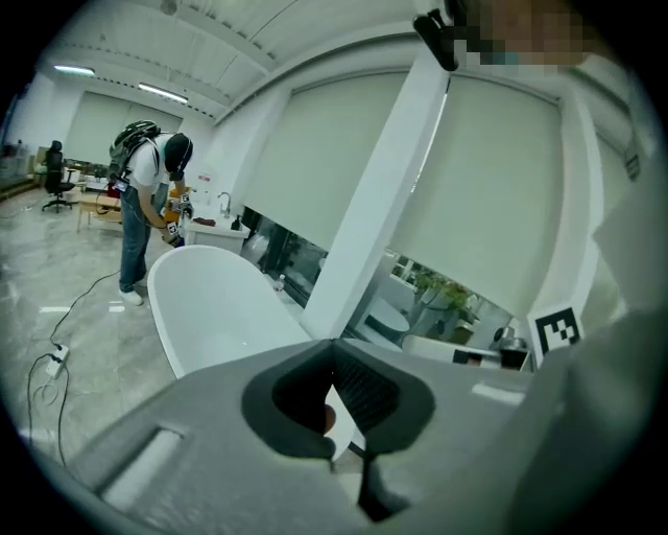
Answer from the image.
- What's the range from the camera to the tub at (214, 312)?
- 94.3cm.
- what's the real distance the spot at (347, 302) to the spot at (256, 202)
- 145.3cm.
